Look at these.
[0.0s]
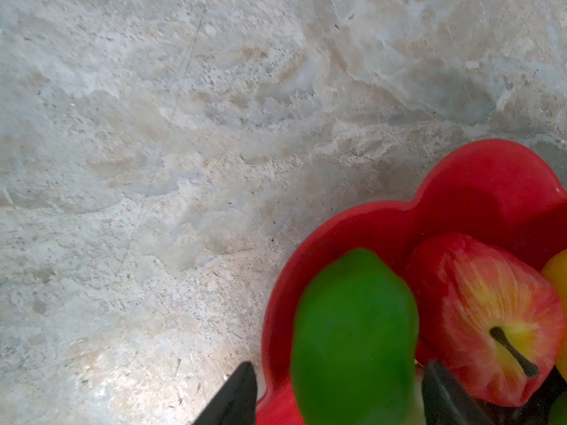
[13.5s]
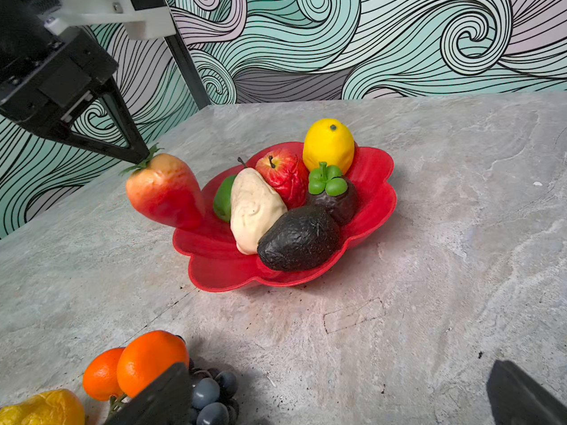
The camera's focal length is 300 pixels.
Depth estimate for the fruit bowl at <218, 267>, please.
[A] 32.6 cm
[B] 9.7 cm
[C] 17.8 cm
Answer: [A]
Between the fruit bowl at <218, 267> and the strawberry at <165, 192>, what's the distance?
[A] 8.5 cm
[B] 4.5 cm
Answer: [A]
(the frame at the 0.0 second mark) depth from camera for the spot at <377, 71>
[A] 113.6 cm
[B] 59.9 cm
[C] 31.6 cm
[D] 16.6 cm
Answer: [D]
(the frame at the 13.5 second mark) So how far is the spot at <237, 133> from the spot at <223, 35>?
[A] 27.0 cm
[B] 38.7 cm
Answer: [A]
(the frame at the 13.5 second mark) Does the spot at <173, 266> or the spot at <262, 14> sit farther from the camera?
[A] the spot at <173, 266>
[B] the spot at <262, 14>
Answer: [B]
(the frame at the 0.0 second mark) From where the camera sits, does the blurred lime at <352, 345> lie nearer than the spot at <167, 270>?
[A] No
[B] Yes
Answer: [B]
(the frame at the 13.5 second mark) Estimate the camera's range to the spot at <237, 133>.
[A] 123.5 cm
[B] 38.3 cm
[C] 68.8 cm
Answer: [C]
